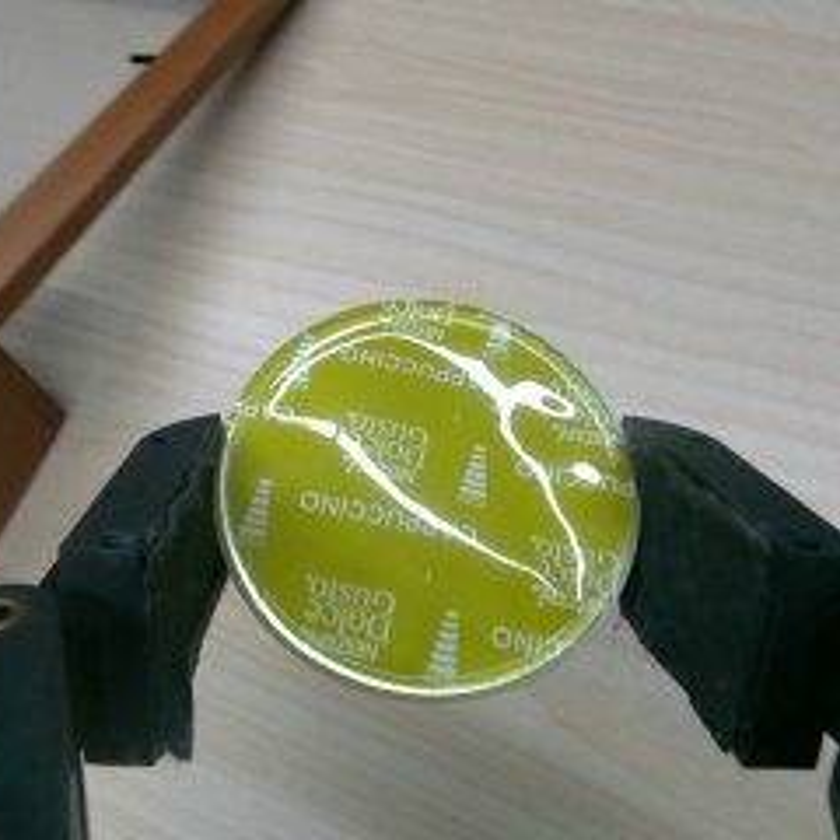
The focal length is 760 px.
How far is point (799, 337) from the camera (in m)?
0.203
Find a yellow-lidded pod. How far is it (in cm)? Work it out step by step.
Location: (428, 512)
Edges: (277, 352), (569, 644)
Apparent span = √((569 - 277)² + (644 - 352)²) = 413 px
Physical span ≈ 4.5 cm
Depth = focal length · physical span / apparent span = 760 · 4.5 / 413 = 8.3 cm
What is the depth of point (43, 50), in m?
0.294
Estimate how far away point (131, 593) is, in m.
0.066
